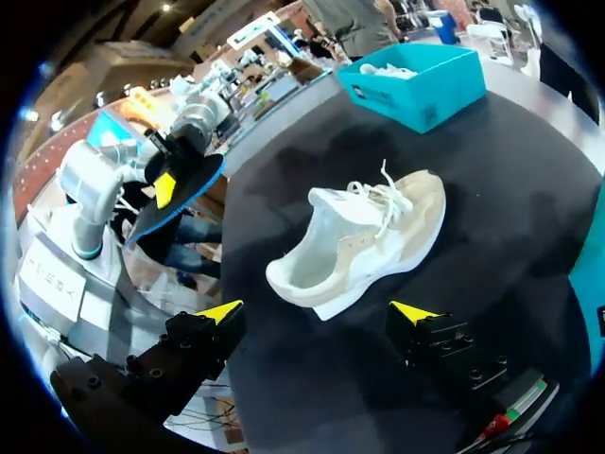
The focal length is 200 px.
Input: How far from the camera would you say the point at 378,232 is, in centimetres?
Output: 21.4
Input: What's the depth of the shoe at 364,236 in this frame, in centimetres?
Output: 21.5
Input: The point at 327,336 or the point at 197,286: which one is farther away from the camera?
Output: point at 197,286
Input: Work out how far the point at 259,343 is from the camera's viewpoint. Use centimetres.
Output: 33.8
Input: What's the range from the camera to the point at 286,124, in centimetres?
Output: 120.5
